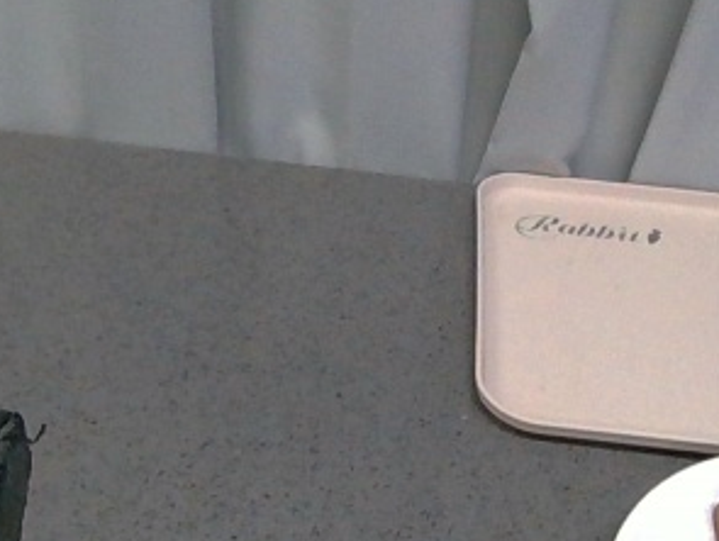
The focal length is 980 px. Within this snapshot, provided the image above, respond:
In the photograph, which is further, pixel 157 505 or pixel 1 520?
pixel 157 505

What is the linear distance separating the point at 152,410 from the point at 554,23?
0.35m

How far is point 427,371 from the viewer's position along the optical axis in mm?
538

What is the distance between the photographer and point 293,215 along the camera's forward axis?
0.67 meters

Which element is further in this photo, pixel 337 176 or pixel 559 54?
pixel 337 176

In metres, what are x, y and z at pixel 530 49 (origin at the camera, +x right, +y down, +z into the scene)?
(0.112, -0.145, 0.644)

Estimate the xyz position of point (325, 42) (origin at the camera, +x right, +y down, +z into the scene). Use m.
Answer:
(-0.024, -0.160, 0.682)

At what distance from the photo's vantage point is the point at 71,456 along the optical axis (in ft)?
1.53

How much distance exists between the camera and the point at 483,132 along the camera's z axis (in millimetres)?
706

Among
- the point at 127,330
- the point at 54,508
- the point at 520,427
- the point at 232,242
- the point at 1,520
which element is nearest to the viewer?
the point at 1,520

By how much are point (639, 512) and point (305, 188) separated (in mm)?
365

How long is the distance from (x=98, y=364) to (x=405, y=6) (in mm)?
311

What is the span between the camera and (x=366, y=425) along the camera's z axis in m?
0.50

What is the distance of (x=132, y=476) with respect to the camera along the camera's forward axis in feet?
1.50

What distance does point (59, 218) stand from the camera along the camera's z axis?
649 millimetres

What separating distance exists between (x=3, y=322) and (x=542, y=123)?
0.38 metres

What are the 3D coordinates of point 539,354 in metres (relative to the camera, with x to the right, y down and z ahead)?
(0.102, 0.048, 0.555)

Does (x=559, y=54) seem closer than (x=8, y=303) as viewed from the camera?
No

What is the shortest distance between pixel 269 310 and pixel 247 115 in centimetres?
20.0

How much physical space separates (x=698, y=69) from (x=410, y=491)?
1.184 feet

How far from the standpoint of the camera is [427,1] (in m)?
0.65

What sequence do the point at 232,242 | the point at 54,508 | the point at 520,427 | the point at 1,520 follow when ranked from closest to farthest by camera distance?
1. the point at 1,520
2. the point at 54,508
3. the point at 520,427
4. the point at 232,242

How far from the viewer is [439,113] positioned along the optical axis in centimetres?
68.9
